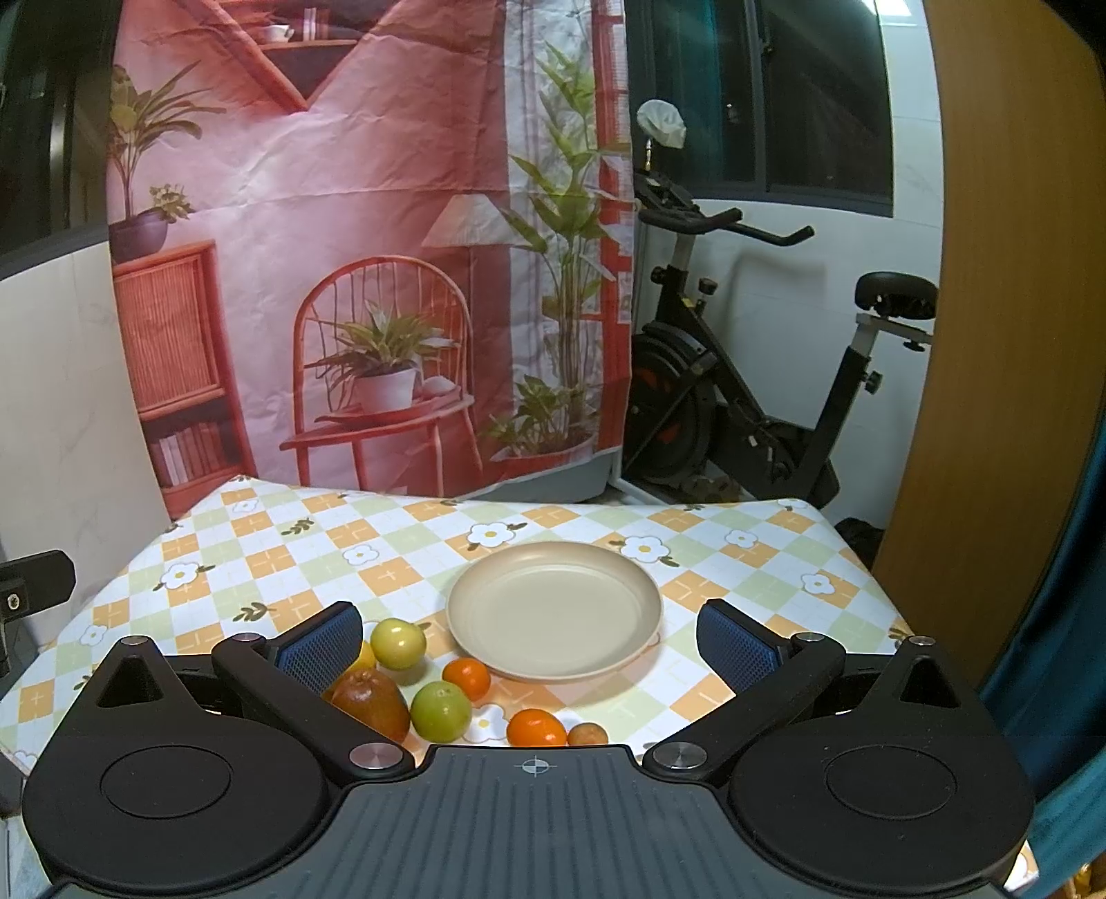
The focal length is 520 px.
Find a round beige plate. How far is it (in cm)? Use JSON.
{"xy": [626, 647], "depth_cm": 42.5}
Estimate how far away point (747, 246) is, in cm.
137.0
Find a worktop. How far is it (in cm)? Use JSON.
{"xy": [388, 554], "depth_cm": 57.0}
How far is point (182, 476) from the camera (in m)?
0.850
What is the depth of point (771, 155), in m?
1.275
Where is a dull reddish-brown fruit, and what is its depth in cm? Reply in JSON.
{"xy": [370, 700], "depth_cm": 32.1}
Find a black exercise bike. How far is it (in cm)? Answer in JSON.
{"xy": [729, 378], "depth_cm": 127.6}
